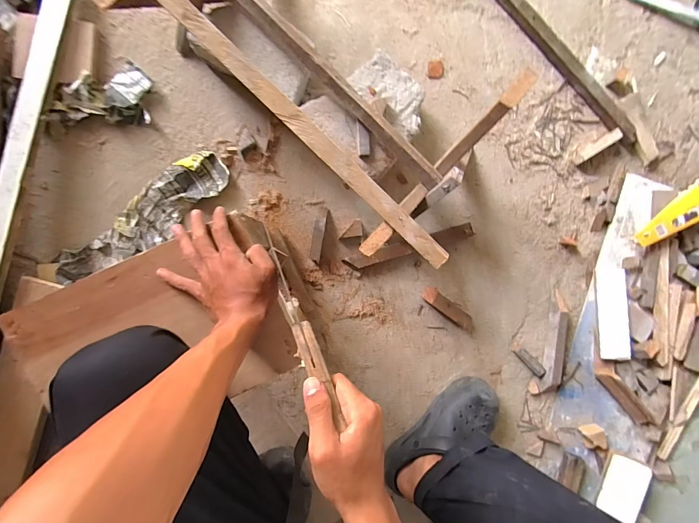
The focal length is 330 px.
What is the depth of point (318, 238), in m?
0.641
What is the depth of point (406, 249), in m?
0.656
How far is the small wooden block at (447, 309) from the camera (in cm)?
68.2
